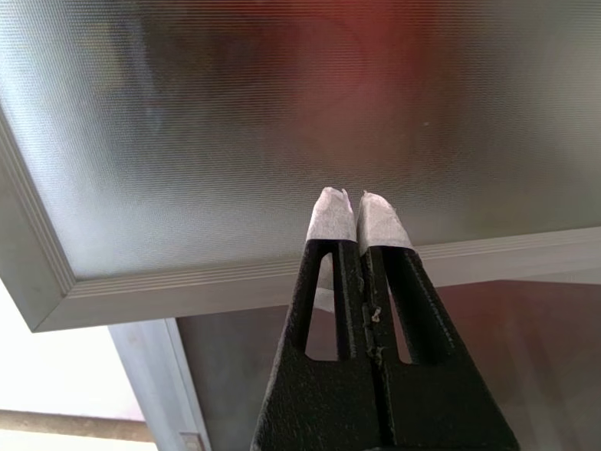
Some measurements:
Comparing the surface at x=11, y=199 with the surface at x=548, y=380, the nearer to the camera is the surface at x=11, y=199.
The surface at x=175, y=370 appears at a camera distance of 20.7 in.
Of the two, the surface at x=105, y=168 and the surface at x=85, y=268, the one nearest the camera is the surface at x=105, y=168.
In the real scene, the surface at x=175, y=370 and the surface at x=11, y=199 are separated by 13.9 in, point to point.
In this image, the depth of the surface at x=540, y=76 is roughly 8.0 in.
